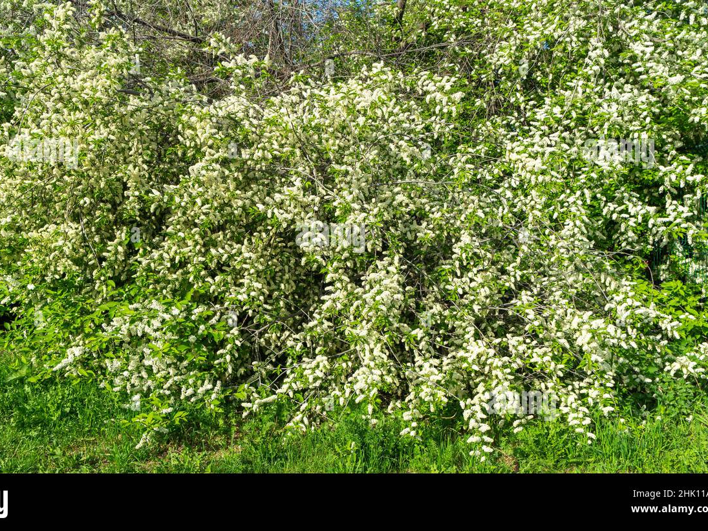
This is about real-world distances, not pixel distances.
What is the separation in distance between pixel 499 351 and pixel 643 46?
3.11 m

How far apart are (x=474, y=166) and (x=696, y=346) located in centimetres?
229

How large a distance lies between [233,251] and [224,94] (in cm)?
262

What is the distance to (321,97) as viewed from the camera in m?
4.77

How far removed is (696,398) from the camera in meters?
4.38

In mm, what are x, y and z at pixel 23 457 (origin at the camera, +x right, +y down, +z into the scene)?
(-2170, 1261, 3698)

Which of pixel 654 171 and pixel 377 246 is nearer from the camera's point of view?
pixel 377 246

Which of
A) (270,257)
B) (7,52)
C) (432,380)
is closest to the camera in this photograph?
(432,380)

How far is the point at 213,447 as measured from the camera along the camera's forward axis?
3990 mm

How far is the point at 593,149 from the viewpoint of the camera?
5.08 metres

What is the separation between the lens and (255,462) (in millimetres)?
3657

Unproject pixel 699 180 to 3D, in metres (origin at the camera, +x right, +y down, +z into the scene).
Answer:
(2.77, -0.69, 4.75)

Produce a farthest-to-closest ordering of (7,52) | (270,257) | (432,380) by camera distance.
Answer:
(7,52) > (270,257) > (432,380)

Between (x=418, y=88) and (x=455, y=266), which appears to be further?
(x=418, y=88)

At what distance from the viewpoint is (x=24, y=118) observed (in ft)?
15.7

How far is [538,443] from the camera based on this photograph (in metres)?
3.95

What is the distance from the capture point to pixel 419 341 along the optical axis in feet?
14.0

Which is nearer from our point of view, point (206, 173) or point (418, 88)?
point (206, 173)

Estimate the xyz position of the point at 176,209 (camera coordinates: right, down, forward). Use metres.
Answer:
(-1.40, -0.44, 4.49)

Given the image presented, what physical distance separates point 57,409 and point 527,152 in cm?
423

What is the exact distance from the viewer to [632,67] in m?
5.52

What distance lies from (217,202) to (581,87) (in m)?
3.47

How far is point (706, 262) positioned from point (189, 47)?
5.85 meters
